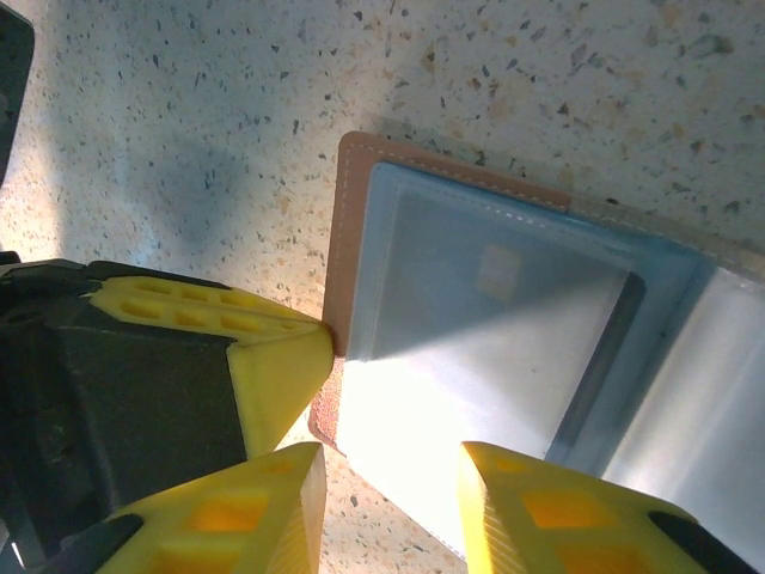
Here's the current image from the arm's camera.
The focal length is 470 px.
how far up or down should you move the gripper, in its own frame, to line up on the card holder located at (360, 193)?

up 0.040 meters

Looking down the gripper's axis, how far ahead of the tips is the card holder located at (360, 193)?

0.059 meters

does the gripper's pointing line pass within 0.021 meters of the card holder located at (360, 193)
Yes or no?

no

